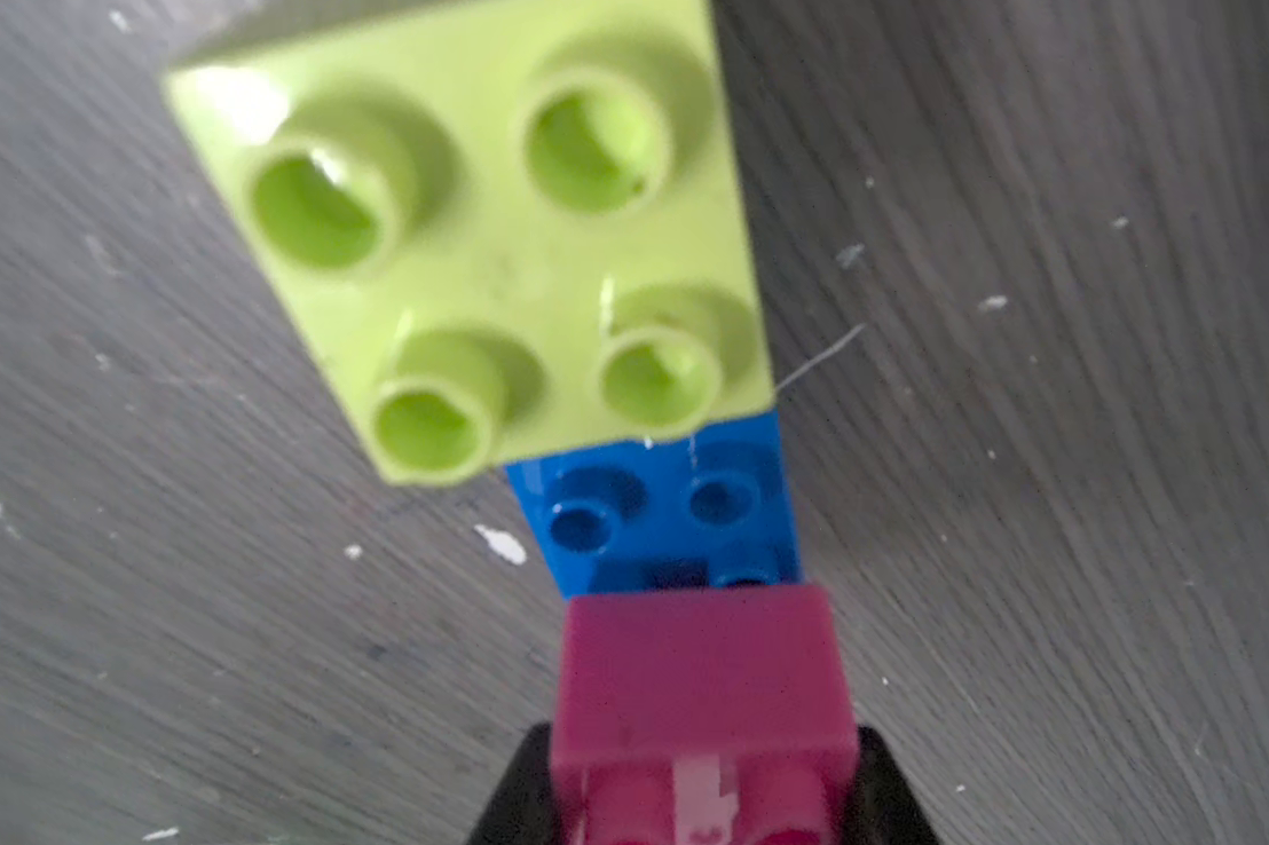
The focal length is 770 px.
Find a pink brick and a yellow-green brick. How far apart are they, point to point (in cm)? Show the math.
Pink brick: pixel (707, 723), depth ~ 8.3 cm
Yellow-green brick: pixel (462, 135), depth ~ 4.7 cm
Difference in the image plane ~ 5.3 cm
Depth difference = 8.3 - 4.7 = 3.6 cm
Distance = sqrt(difference in the image plane**2 + depth difference**2) = sqrt(5.3**2 + 3.6**2) = 6.4 cm
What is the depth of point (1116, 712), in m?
0.160
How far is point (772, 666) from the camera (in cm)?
8.7
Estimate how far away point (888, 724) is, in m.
0.157
